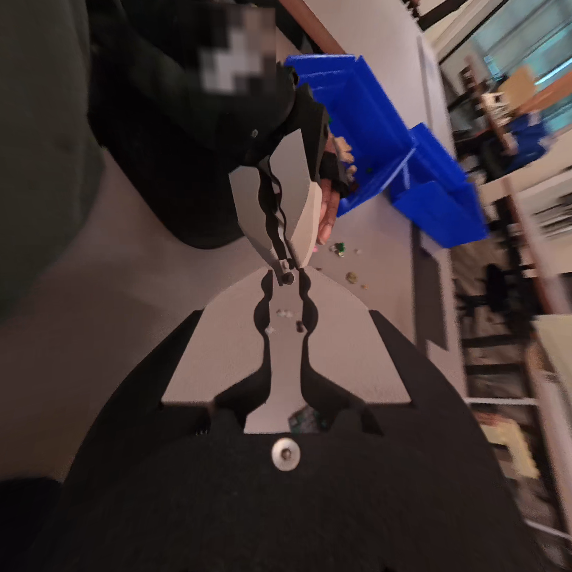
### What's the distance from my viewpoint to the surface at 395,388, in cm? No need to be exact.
7 cm

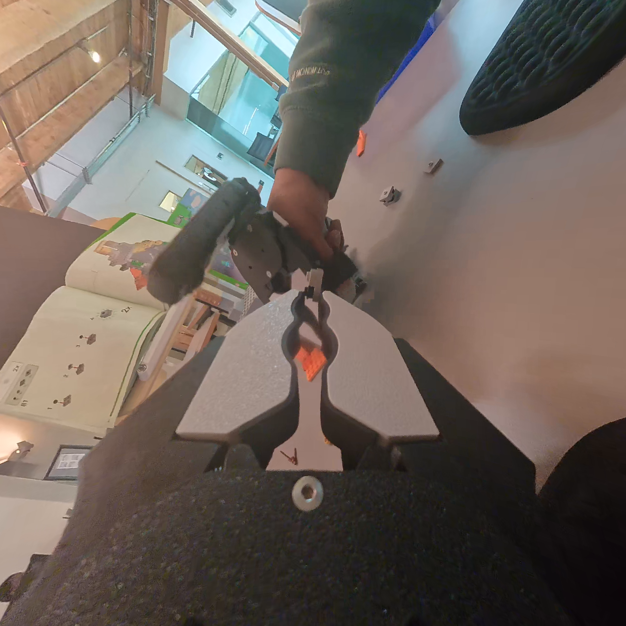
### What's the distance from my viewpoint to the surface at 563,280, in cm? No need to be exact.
14 cm

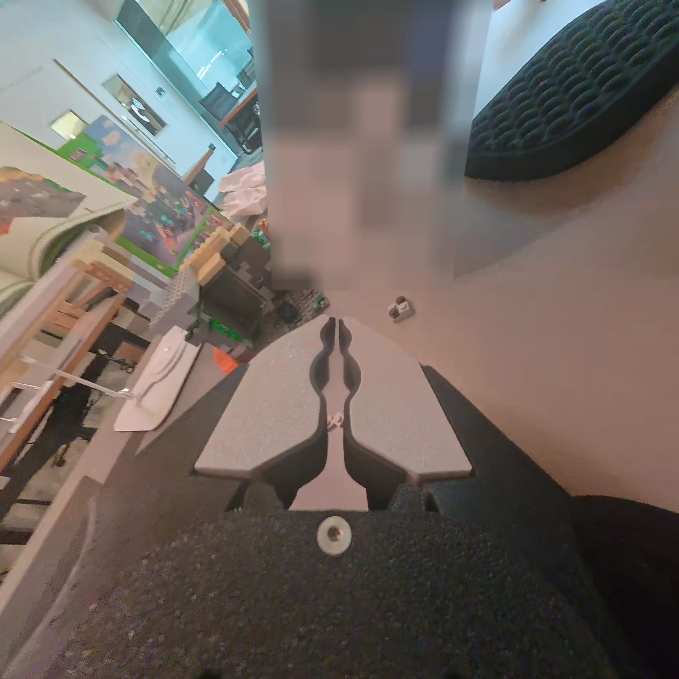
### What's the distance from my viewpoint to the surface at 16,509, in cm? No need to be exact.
215 cm

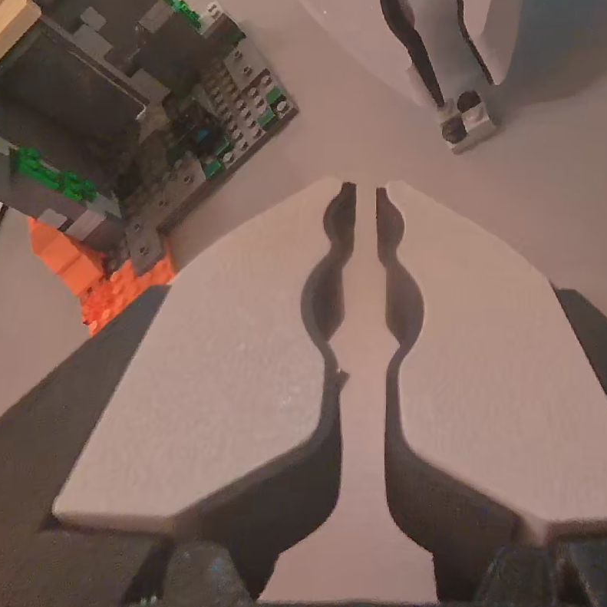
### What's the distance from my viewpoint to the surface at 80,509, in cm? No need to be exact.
7 cm

